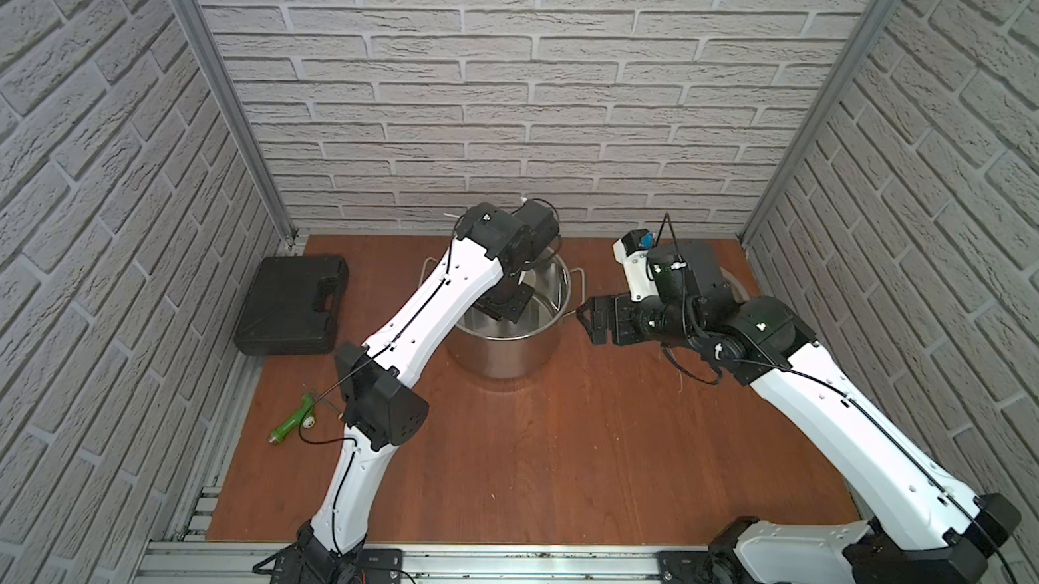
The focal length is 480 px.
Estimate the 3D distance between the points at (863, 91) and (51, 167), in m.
1.278
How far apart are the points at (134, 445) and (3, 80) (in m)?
0.518
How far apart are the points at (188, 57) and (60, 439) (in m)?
0.656
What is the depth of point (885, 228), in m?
0.835
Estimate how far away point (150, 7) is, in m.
0.768
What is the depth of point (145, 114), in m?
0.754
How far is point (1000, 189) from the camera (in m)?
0.637
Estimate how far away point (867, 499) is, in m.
0.433
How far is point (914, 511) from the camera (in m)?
0.396
